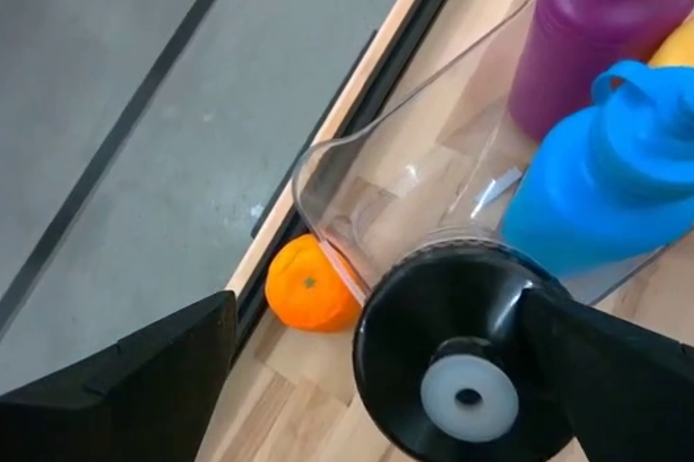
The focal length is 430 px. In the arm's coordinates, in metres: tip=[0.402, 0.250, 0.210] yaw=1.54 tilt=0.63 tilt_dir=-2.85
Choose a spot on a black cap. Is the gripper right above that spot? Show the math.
Black cap: pixel (416, 323)
Spot straight below the gripper: (390, 308)
Offset right in the picture ≈ 0.007 m
Offset up in the picture ≈ -0.005 m
Picture right, in the arm's axes = (cos(yaw), sin(yaw)) = (cos(1.54), sin(1.54)) = (0.031, 1.000)
Picture up, in the arm's axes = (-sin(yaw), cos(yaw)) = (-1.000, 0.031)
Move = offset right × picture right + offset up × picture up = 0.007 × (0.031, 1.000) + (-0.005) × (-1.000, 0.031) = (0.005, 0.007) m
Goal = tip + move = (0.402, 0.250) + (0.005, 0.007) = (0.407, 0.257) m
Distance to move = √(0.005² + 0.007²) = 0.009 m
Lined up (within 0.02 m)? 0.009 < 0.02, so yes
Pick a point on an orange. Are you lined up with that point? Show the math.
Orange: pixel (304, 283)
Spot straight below the gripper: (390, 308)
Offset right in the picture ≈ -0.079 m
Offset up in the picture ≈ 0.029 m
Picture right, in the arm's axes = (cos(yaw), sin(yaw)) = (cos(1.54), sin(1.54)) = (0.031, 1.000)
Picture up, in the arm's axes = (-sin(yaw), cos(yaw)) = (-1.000, 0.031)
Move = offset right × picture right + offset up × picture up = -0.079 × (0.031, 1.000) + 0.029 × (-1.000, 0.031) = (-0.031, -0.078) m
Goal = tip + move = (0.402, 0.250) + (-0.031, -0.078) = (0.371, 0.172) m
Distance to move = √((-0.031)² + (-0.078)²) = 0.084 m
Lined up (within 0.02 m)? 0.084 ≥ 0.02, so no
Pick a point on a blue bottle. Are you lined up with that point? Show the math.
Blue bottle: pixel (619, 177)
Spot straight below the gripper: (390, 308)
Offset right in the picture ≈ 0.079 m
Offset up in the picture ≈ 0.048 m
Picture right, in the arm's axes = (cos(yaw), sin(yaw)) = (cos(1.54), sin(1.54)) = (0.031, 1.000)
Picture up, in the arm's axes = (-sin(yaw), cos(yaw)) = (-1.000, 0.031)
Move = offset right × picture right + offset up × picture up = 0.079 × (0.031, 1.000) + 0.048 × (-1.000, 0.031) = (-0.046, 0.080) m
Goal = tip + move = (0.402, 0.250) + (-0.046, 0.080) = (0.356, 0.330) m
Distance to move = √((-0.046)² + 0.080²) = 0.092 m
Lined up (within 0.02 m)? 0.092 ≥ 0.02, so no
